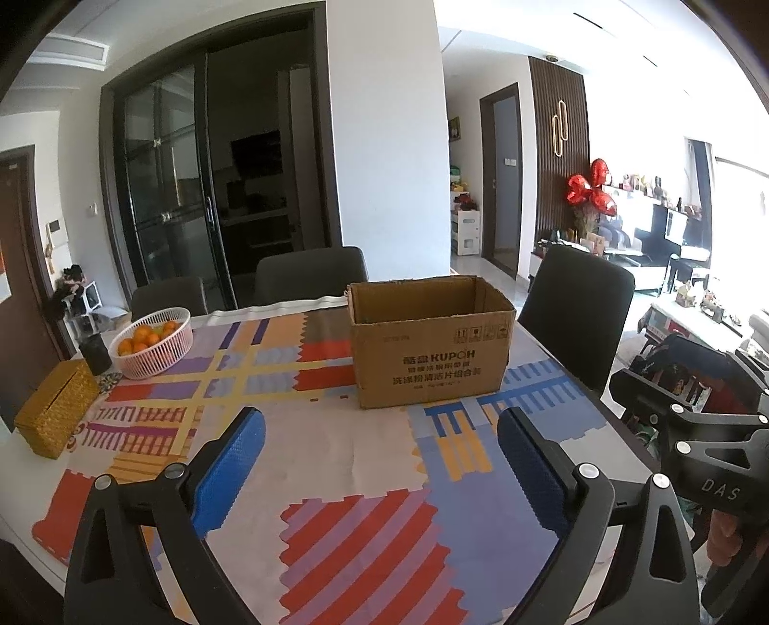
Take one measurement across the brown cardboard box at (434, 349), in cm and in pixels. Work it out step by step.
Physical size ≈ 20.5 cm
Edge pixels: (429, 278), (439, 399)
Size in the image = √((439 - 429)² + (399 - 278)²) = 121 px
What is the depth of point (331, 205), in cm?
140.8
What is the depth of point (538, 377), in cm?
47.1
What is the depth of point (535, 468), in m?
0.079
